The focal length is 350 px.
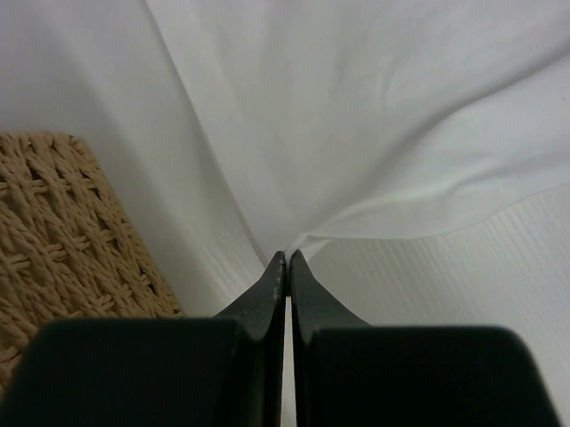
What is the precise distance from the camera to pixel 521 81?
179 mm

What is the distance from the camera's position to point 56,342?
34 mm

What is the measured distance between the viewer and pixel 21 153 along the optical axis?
16.7 cm

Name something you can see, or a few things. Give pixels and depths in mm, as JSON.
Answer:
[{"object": "wicker basket", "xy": [62, 231], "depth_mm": 166}]

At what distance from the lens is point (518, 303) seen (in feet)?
0.663

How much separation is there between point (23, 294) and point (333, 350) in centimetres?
15.3

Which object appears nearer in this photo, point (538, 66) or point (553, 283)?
point (538, 66)

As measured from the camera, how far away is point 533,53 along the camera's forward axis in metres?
0.176

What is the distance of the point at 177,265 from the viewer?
0.221m

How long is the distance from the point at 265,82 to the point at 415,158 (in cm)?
9.3

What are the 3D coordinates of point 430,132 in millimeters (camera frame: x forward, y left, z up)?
(189, -76, 45)

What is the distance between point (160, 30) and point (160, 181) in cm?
8.5

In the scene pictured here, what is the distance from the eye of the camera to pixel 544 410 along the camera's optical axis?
0.030 meters

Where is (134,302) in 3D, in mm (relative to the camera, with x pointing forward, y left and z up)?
(190, 85, -48)

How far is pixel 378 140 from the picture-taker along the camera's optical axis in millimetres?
193

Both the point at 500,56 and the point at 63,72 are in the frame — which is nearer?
the point at 500,56

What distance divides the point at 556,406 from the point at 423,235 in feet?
0.449
